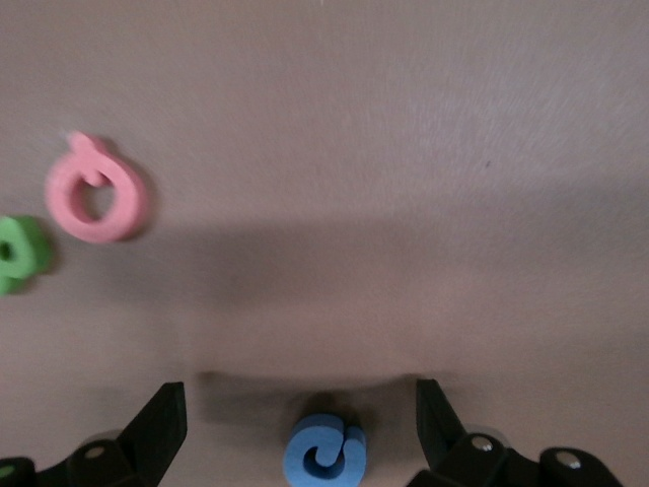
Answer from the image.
I need to know: is the curled blue letter @ 325,455 over 22 cm from the camera? (yes/no)
Answer:
no
I need to know: is pixel 179,94 over 7.5 cm from the camera? (yes/no)
Answer:
yes
I need to know: is pixel 359,182 over 9.2 cm from the camera? (yes/no)
Answer:
yes
I need to know: is pixel 18,164 over 20 cm from the camera? (yes/no)
Answer:
no
I need to know: is pixel 331,157 over 10 cm from the camera? (yes/no)
Answer:
yes
I need to know: is pixel 244,112 over 10 cm from the camera? (yes/no)
Answer:
yes
Distance of pixel 363,252 from the lens in cm? A rough figure will do.
Answer:
14 cm
